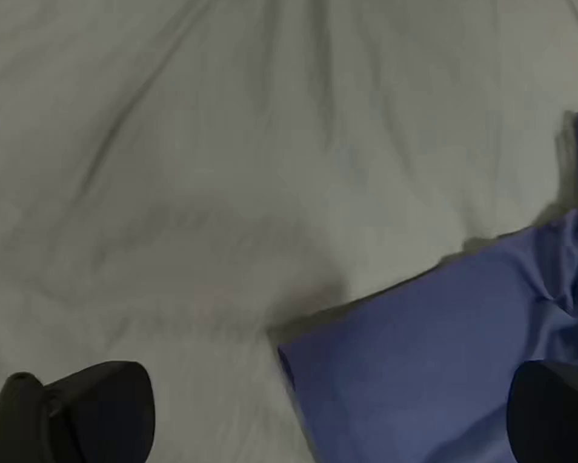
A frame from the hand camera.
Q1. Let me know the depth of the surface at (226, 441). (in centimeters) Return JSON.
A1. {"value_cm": 13.9}

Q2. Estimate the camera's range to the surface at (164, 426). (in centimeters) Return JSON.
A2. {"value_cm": 13.7}

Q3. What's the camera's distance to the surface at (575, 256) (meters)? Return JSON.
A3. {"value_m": 0.195}

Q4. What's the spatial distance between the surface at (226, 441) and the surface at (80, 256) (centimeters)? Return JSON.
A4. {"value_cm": 11.3}

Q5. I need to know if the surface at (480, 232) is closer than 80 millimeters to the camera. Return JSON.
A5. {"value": false}

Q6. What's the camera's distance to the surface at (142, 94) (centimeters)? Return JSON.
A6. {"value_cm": 18.9}

